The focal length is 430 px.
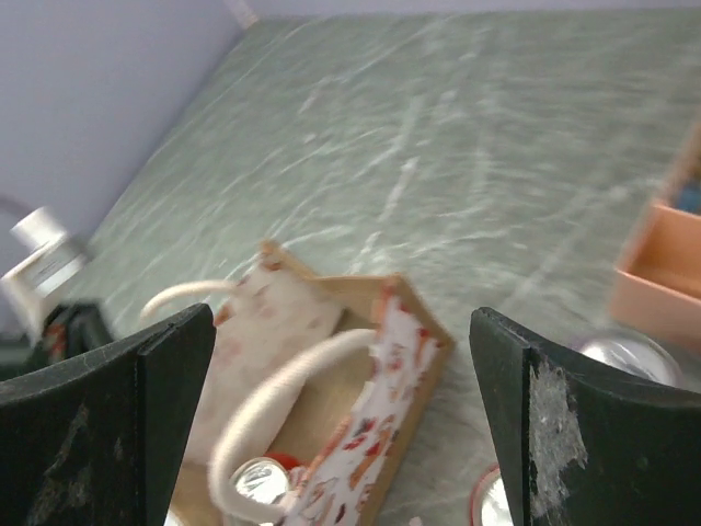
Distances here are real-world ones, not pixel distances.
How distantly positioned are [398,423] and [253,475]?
0.11 meters

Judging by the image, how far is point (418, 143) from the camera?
0.55 metres

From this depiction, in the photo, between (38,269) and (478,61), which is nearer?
(38,269)

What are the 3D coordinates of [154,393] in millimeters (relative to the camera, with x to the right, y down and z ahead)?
(-51, 34, 107)

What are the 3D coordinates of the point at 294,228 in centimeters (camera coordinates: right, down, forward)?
(-8.4, -4.1, 56.4)

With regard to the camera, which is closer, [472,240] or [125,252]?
[472,240]

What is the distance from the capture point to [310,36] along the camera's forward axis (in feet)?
2.52

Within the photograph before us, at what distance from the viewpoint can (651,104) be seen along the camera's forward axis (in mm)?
453

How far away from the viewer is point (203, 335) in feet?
0.45

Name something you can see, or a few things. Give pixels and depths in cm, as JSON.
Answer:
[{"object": "bag", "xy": [383, 340], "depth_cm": 29.0}]

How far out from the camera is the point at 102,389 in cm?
8.6

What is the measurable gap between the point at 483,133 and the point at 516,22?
197mm

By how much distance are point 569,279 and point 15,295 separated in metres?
0.45

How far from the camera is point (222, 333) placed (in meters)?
0.36

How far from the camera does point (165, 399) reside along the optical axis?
0.371 ft

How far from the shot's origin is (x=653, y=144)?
1.417 ft

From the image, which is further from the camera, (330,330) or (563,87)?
(563,87)

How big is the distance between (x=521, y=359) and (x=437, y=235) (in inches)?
15.18
